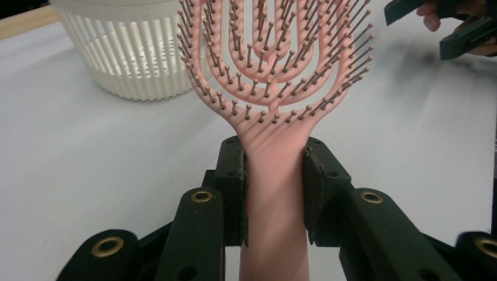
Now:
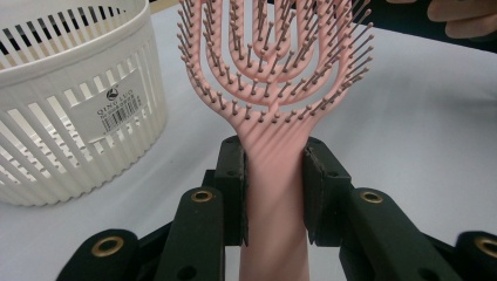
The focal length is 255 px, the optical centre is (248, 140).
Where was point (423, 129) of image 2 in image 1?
[425, 84]
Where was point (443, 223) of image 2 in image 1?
[427, 143]
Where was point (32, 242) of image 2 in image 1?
[141, 122]
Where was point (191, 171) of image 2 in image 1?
hidden
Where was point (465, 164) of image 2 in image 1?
[453, 110]
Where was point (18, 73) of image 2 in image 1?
out of view
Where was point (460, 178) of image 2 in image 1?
[446, 118]
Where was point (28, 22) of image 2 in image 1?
out of view
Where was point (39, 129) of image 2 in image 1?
[165, 37]
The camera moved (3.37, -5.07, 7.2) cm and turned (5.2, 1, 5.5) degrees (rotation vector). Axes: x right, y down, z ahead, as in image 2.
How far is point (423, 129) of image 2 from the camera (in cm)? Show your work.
Same point in image 1: (425, 84)
Lens distortion: small
Corrected for the turn = (425, 84) rotated by (-5.2, -1, -5.5) degrees = (410, 92)
Shift in y = 92 - 129 = -37 px
Pixels from centre = 92 - 140 = -48 px
Depth = (focal length × move down - pixels from centre × move ahead) / shift = (255 × (-5.07) - (-48) × 7.2) / (-37) = (-1292.85 - (-345.6)) / (-37) = -947.25 / (-37) = 25.6 cm
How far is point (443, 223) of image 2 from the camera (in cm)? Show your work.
Same point in image 1: (427, 143)
Lens distortion: small
Corrected for the turn = (427, 143) rotated by (-5.2, -1, -5.5) degrees = (421, 149)
Shift in y = 149 - 223 = -74 px
Pixels from centre = 149 - 140 = 9 px
Depth = (focal length × move down - pixels from centre × move ahead) / shift = (255 × (-5.07) - 9 × 7.2) / (-74) = (-1292.85 - 64.8) / (-74) = -1357.65 / (-74) = 18.3 cm
